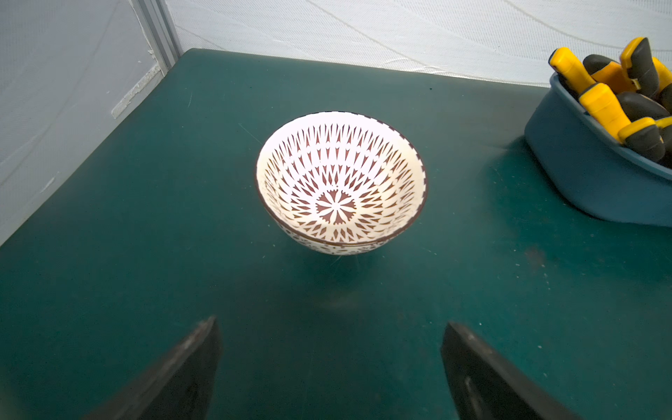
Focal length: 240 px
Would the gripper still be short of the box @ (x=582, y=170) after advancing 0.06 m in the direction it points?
yes
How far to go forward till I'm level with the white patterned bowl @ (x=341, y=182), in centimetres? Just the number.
12.8
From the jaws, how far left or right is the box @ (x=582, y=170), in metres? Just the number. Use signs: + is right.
0.223
